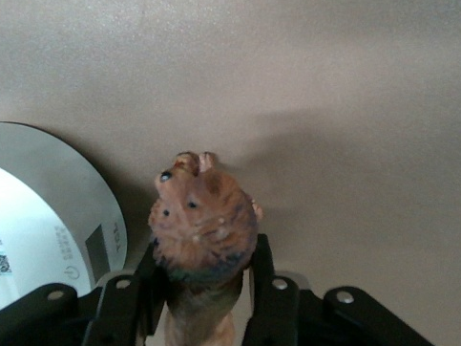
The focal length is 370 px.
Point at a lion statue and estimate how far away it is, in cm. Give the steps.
Location: (203, 227)
Edges: (153, 247), (247, 264)
Span in the image = sqrt((247 - 153)**2 + (264 - 247)**2) = 96 px
Real span ~ 3.0 cm
Depth = focal length * real span / span in the image = 370 * 3.0 / 96 = 11.6 cm
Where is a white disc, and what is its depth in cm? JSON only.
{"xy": [10, 222], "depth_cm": 16.6}
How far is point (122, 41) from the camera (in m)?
0.16
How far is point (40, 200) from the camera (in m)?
0.16
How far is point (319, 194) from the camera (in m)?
0.17
